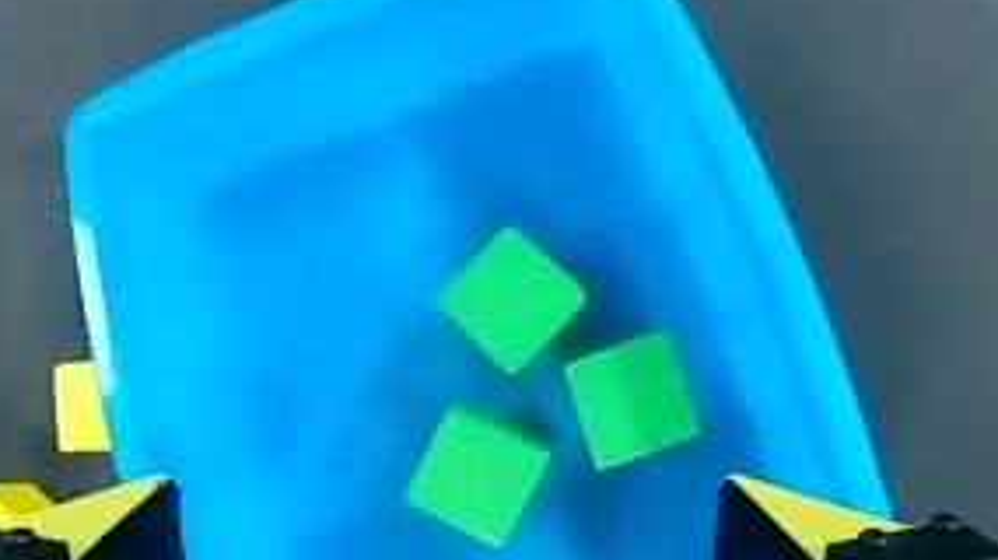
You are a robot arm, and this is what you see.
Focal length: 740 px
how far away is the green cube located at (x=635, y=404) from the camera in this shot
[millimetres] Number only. 184
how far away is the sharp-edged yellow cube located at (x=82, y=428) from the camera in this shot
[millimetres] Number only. 215
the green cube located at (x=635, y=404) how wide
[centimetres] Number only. 2.9
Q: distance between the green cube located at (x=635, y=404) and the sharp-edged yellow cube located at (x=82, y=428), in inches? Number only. 6.9
